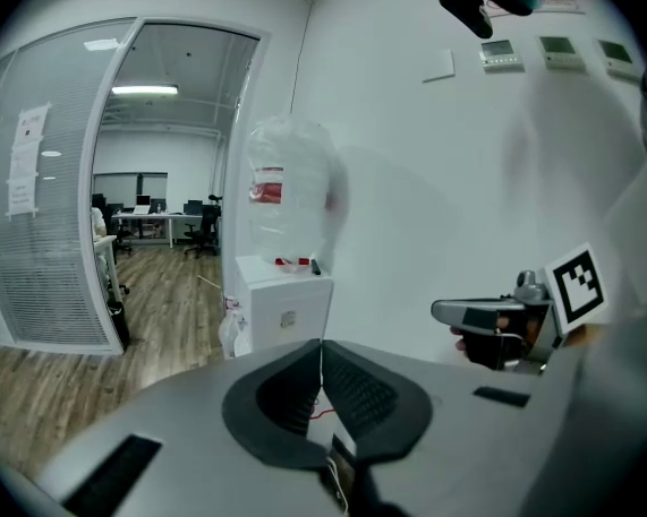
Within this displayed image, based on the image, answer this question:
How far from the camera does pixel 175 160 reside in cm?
284.2

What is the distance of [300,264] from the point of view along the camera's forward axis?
0.524 meters

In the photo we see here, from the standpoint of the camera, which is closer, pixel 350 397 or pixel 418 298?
pixel 350 397

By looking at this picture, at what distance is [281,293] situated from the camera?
1.563ft

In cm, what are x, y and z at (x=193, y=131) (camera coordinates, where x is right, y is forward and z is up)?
(-298.1, 277.8, 293.0)

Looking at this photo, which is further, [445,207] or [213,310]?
[213,310]

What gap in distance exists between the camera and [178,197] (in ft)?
10.410

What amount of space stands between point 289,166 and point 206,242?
3747mm

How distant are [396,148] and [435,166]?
120 millimetres

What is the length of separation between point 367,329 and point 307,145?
541 millimetres

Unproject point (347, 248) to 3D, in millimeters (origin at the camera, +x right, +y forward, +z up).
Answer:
(75, 533, 32)

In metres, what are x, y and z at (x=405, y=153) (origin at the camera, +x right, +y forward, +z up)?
(0.198, 0.352, 0.253)

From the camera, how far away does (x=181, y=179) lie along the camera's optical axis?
309.2cm

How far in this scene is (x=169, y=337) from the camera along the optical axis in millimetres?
1028

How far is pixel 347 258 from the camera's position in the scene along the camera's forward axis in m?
0.535

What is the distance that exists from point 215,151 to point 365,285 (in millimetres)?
4811

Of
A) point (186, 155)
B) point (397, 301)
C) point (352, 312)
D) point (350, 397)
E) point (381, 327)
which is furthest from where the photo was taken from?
point (186, 155)

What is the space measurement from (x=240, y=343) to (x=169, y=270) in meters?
2.569

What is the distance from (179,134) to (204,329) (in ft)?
14.555

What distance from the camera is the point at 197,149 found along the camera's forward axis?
3.081 meters

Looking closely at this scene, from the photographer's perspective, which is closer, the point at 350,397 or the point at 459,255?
the point at 350,397

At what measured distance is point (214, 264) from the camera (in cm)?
274.7

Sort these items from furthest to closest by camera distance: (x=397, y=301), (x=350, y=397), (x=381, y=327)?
(x=381, y=327) > (x=397, y=301) > (x=350, y=397)
